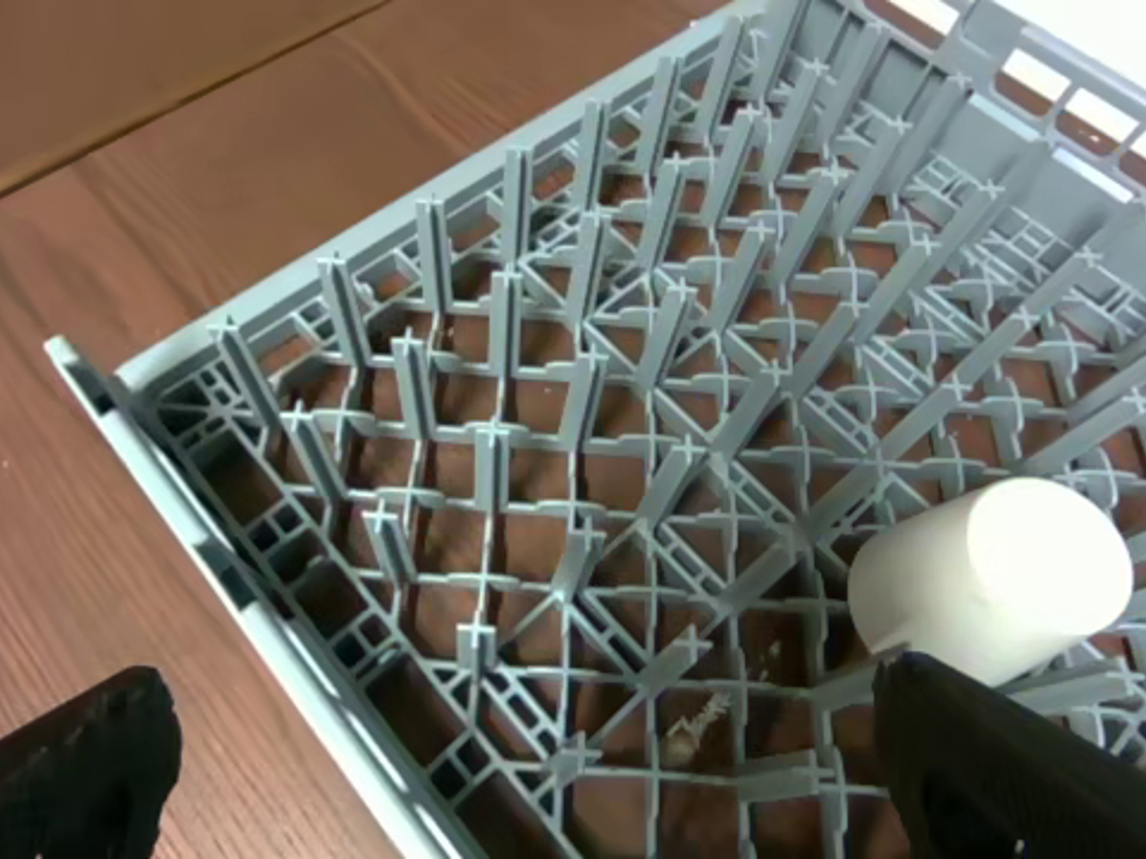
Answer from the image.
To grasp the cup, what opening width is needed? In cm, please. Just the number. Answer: 6.7
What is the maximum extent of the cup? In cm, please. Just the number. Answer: 10.0
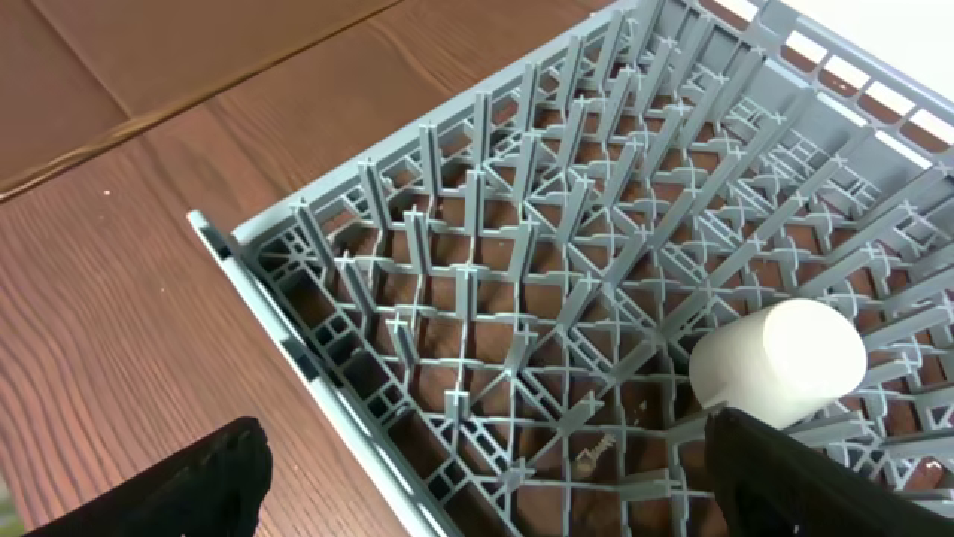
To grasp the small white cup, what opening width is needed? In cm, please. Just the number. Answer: 6.8
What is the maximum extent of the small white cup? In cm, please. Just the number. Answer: 10.0
